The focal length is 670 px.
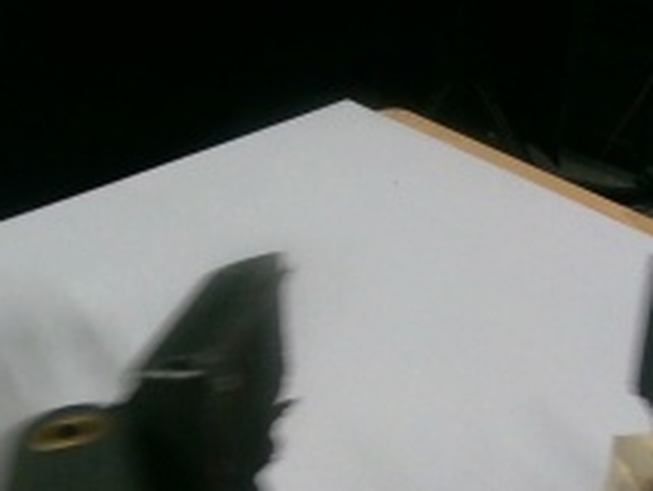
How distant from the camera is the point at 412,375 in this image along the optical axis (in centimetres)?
38.1

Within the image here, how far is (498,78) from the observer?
1.640m

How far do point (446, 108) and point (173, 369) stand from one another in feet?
5.274

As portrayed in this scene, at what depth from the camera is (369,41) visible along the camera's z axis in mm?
1357

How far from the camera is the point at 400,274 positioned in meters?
0.463

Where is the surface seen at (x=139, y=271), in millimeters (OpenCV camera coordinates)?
(-135, 20, 503)

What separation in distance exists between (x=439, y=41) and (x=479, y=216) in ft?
3.544

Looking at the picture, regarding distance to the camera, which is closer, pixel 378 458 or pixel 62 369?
pixel 378 458

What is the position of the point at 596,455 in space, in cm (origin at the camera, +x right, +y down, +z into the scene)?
(13.5, 10.5, 31.6)

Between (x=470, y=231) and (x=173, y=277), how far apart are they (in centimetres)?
22.0

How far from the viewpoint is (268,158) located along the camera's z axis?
2.088ft

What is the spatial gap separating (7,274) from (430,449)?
0.353 meters

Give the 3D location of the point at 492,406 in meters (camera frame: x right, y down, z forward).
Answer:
(0.090, 0.088, 0.352)

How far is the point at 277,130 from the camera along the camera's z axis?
2.253ft

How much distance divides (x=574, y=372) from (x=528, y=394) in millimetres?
32

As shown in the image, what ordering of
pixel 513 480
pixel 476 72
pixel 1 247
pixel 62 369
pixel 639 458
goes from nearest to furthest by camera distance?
1. pixel 639 458
2. pixel 513 480
3. pixel 62 369
4. pixel 1 247
5. pixel 476 72

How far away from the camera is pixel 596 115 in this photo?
5.095 feet

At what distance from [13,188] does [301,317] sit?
72.6 centimetres

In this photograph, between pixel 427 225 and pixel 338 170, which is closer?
pixel 427 225

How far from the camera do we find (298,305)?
0.449m

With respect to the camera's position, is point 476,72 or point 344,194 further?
point 476,72

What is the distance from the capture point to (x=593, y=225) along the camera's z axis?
1.586 feet

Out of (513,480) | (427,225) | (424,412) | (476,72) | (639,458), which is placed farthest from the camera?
(476,72)
